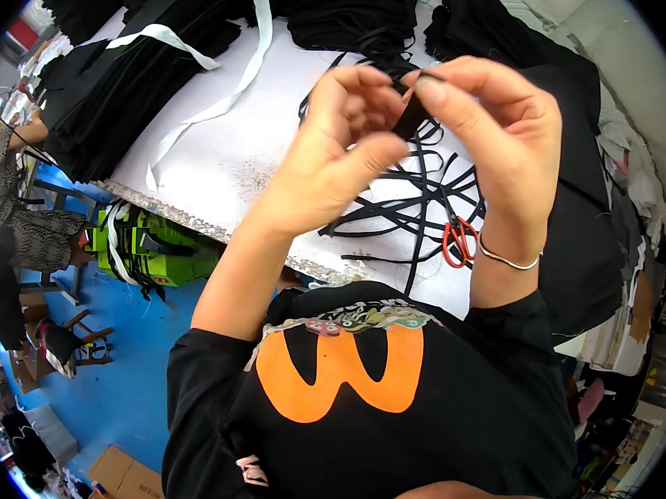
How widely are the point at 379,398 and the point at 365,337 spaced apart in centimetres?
6.6

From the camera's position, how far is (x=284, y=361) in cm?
19.6

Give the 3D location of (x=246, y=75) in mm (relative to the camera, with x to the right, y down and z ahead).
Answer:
(-221, -449, 517)

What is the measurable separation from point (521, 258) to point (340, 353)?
6.72 inches

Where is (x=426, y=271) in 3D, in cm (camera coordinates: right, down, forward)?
(20.3, 4.7, 52.7)

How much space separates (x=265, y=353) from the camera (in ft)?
0.667

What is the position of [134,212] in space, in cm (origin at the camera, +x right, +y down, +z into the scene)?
(-76.4, -14.3, 75.8)

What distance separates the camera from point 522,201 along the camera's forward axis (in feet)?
0.353

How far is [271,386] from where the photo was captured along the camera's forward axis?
180 millimetres

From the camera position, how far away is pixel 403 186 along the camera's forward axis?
53.4cm

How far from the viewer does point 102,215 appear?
0.762 meters

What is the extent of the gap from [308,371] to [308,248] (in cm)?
33.5

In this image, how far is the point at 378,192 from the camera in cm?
52.5

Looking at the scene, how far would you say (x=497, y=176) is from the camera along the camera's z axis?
10.4cm

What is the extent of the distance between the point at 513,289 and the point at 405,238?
31.9cm

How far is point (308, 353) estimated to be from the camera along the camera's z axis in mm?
201
